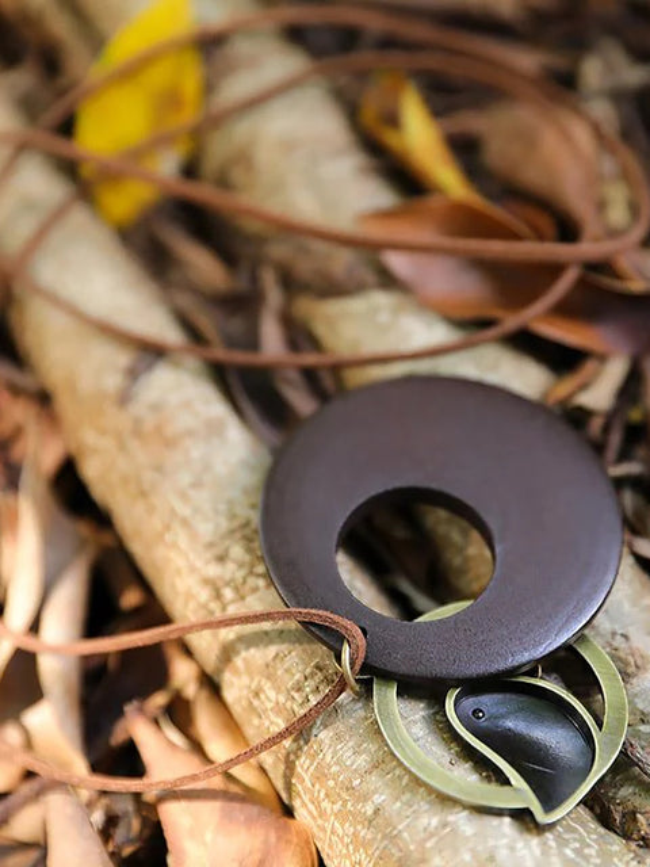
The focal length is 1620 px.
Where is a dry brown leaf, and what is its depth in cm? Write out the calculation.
Position in the image: (61, 631)
Endpoints: (72, 745), (85, 545)
Apparent span = sqrt((85 - 72)^2 + (745 - 545)^2) = 200 px
Physical span ≈ 3.3 cm
Depth = focal length * physical span / apparent span = 1620 * 3.3 / 200 = 26.7 cm
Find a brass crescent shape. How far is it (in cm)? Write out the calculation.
Position in the image: (517, 783)
Endpoints: (390, 748), (626, 726)
Apparent span = sqrt((626 - 390)^2 + (748 - 726)^2) = 237 px
Physical span ≈ 3.3 cm
Depth = focal length * physical span / apparent span = 1620 * 3.3 / 237 = 22.6 cm
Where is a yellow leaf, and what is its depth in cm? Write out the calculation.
Position in the image: (412, 134)
Endpoints: (373, 81), (463, 198)
Apparent span = sqrt((463 - 373)^2 + (198 - 81)^2) = 148 px
Physical span ≈ 2.9 cm
Depth = focal length * physical span / apparent span = 1620 * 2.9 / 148 = 31.7 cm
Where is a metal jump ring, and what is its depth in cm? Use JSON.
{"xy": [348, 669], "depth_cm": 23.0}
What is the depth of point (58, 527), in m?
0.279
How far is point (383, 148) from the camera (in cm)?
33.3
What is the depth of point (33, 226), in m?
0.317
